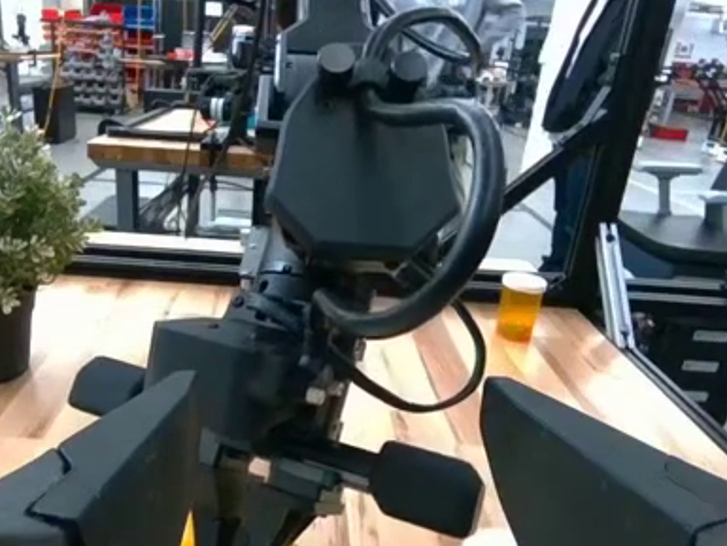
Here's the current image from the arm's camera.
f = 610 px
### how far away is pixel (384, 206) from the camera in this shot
It's 19.9 cm away.

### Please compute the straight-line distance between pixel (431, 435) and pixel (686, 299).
Around 47.2 cm.

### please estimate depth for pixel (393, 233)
About 19.7 cm from the camera.

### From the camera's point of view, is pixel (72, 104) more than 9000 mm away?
no

